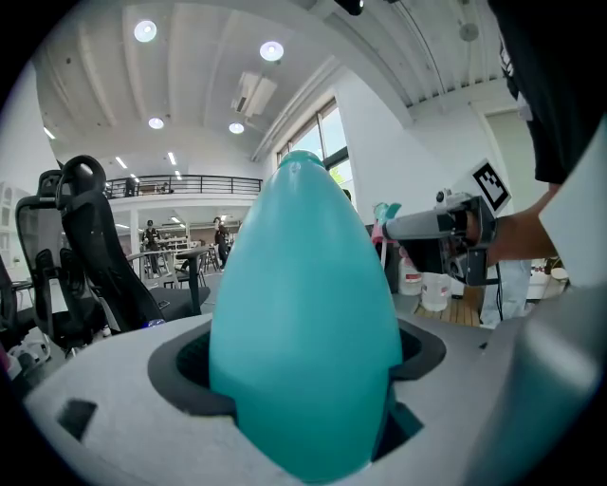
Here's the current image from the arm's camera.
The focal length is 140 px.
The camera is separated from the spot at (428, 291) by 112.9 cm.
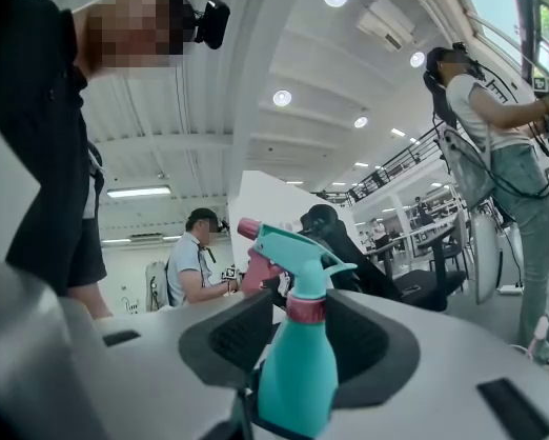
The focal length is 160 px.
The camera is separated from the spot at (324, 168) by 772.4 cm.
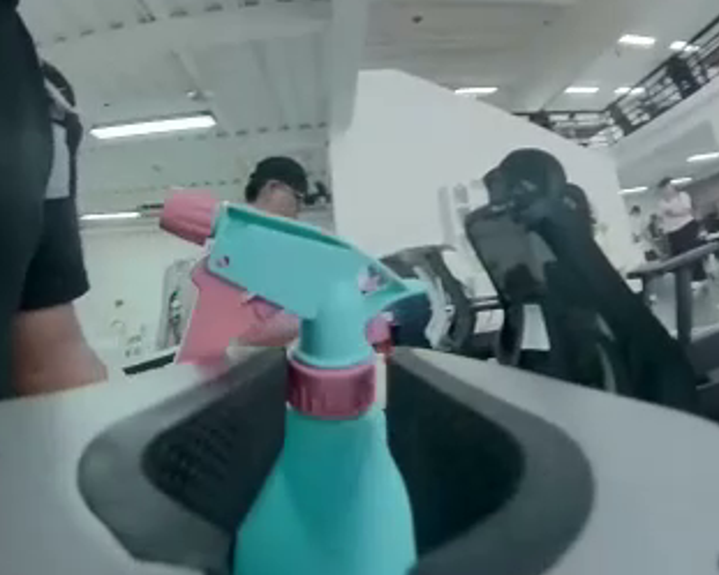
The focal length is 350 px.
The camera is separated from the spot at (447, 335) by 201.1 cm.
